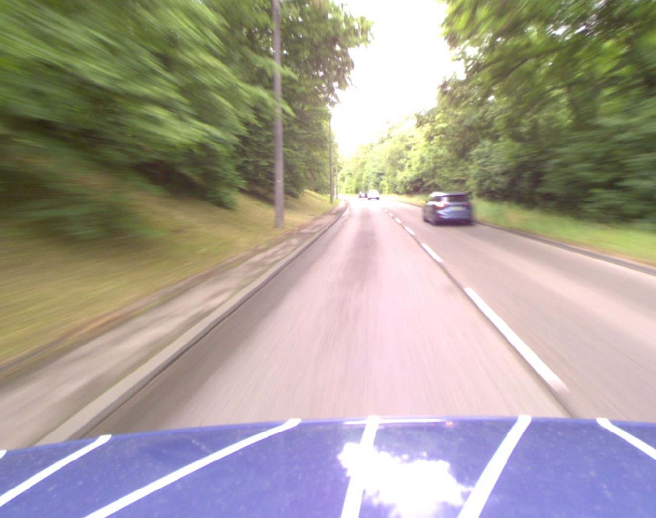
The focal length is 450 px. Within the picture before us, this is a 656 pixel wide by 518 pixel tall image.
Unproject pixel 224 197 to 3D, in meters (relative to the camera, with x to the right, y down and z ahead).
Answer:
(-3.75, -2.35, 17.09)

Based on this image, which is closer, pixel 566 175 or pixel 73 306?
pixel 73 306

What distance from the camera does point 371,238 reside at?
1594cm

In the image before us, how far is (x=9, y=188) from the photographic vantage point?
8.73m

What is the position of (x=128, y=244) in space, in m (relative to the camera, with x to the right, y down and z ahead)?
(-3.81, -0.35, 9.23)

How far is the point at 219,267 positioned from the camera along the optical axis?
969 centimetres

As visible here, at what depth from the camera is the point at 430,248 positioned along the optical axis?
12.3 m

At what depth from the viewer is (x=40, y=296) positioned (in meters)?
6.16

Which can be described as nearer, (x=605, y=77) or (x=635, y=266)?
(x=635, y=266)

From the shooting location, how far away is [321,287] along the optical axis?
8.26m

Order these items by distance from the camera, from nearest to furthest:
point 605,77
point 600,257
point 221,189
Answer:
point 600,257 < point 605,77 < point 221,189

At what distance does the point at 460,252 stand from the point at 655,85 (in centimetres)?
732

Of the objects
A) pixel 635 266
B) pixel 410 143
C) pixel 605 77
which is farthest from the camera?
pixel 410 143

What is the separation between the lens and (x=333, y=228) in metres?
20.2

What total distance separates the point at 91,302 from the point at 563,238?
10.3 meters

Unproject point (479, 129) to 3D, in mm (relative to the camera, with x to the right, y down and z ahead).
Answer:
(11844, -9954, 32536)

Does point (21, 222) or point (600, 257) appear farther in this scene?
point (600, 257)

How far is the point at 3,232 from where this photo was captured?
7.26 meters

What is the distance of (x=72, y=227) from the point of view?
871 cm

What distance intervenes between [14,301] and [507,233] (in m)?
13.6

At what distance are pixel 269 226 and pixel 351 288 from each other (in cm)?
985

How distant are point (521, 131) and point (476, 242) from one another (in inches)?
323

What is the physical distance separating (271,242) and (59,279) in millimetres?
7770
